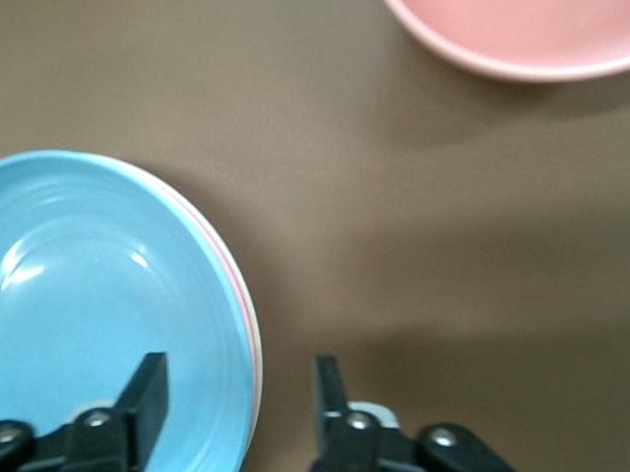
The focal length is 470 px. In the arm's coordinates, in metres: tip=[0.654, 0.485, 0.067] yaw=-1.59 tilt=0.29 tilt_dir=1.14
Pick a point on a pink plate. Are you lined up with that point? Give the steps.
Pink plate: at (243, 303)
Going straight down, the gripper lands at: (287, 331)
Error right in the image ≈ -0.012 m
Error up in the image ≈ 0.020 m
Image right, in the arm's axes = (cos(yaw), sin(yaw)) = (cos(-1.59), sin(-1.59)) = (-0.019, -1.000)
Image up, in the arm's axes = (-sin(yaw), cos(yaw)) = (1.000, -0.019)
Move = error right * image right + error up * image up = -0.012 * (-0.019, -1.000) + 0.020 * (1.000, -0.019) = (0.020, 0.012) m
Target = tip + move = (0.654, 0.485) + (0.020, 0.012) = (0.674, 0.497) m
Distance to move = sqrt(0.020^2 + 0.012^2) = 0.023 m
Lined up (within 0.02 m)? 0.023 >= 0.02, so no
